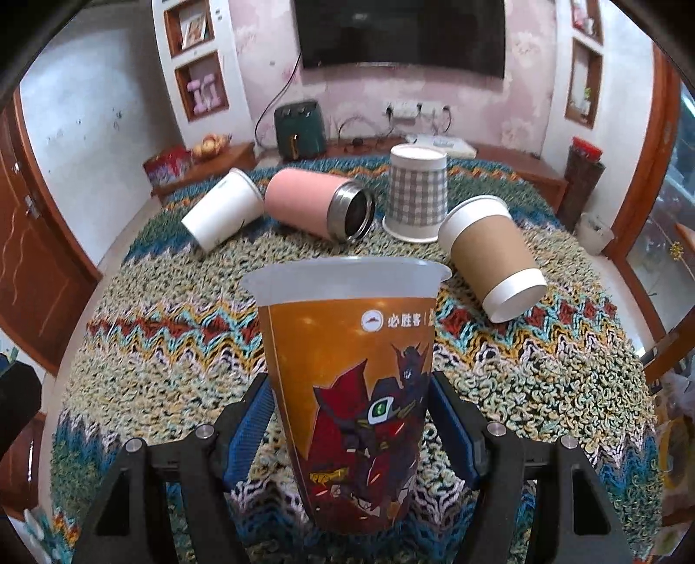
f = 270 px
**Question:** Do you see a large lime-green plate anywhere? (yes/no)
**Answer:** no

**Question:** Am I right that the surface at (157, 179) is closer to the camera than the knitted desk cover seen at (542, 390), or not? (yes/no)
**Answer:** no

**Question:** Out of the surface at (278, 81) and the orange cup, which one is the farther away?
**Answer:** the surface at (278, 81)

